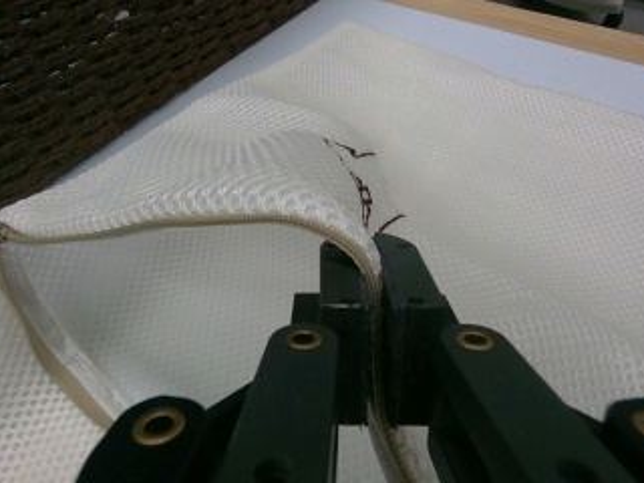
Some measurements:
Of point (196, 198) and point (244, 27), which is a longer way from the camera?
Point (244, 27) sits farther back.
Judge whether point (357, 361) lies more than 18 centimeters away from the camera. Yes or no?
No.
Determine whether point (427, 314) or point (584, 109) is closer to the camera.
Point (427, 314), I think.
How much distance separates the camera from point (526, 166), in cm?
Depth: 24.3 centimeters.
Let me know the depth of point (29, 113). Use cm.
It's roughly 23.6 centimeters from the lens.
